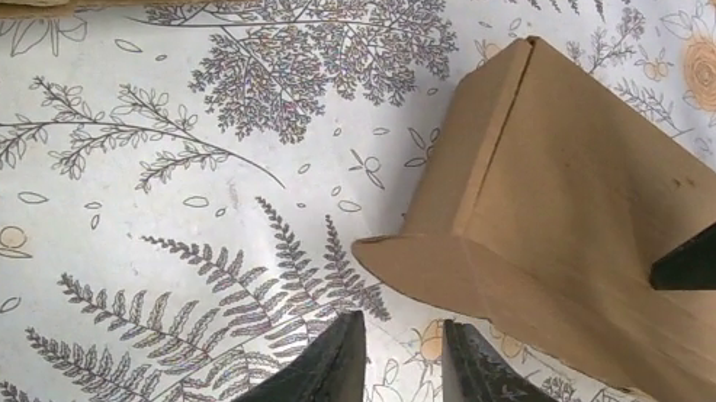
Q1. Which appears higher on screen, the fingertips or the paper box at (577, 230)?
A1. The paper box at (577, 230)

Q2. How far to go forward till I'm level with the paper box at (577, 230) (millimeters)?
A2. About 83 mm

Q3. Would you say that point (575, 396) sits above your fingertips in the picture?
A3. No

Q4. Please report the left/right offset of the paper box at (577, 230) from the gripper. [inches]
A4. Right by 2.6 in

